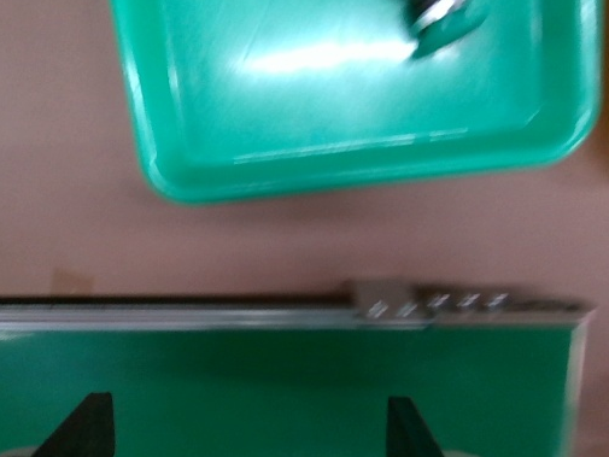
In this image, the depth of the spot at (x=422, y=228) is roughly 0.29m.
In this image, the depth of the spot at (x=592, y=29) is roughly 0.25m.
In camera coordinates, the spot at (x=296, y=62) has a depth of 0.28m.
